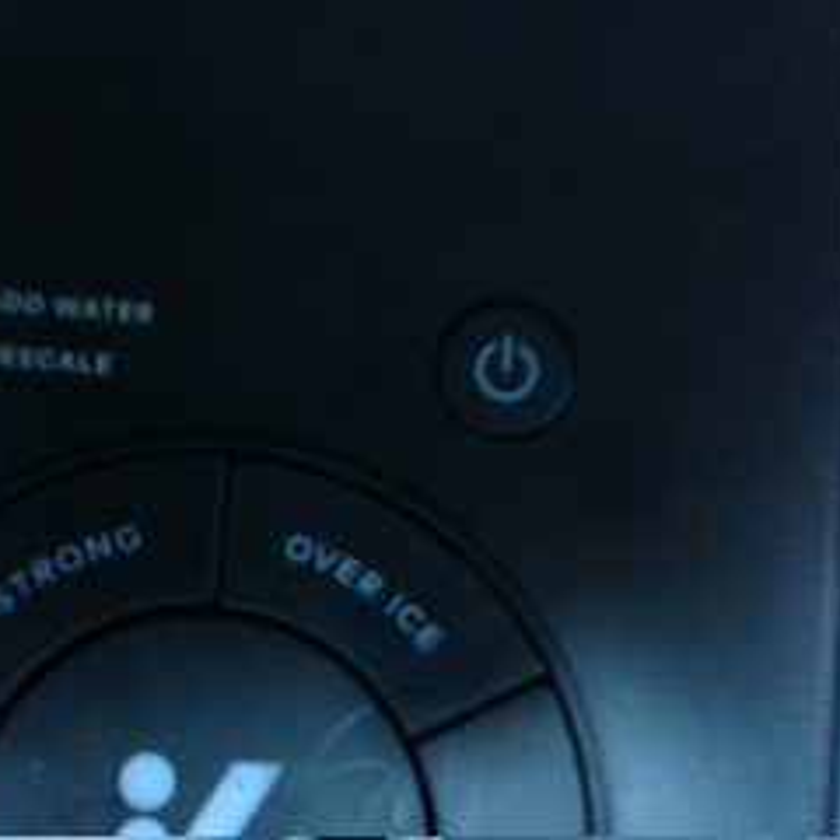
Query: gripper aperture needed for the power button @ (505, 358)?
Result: about 1.1 cm
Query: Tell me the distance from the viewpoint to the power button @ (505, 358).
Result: about 9.4 cm
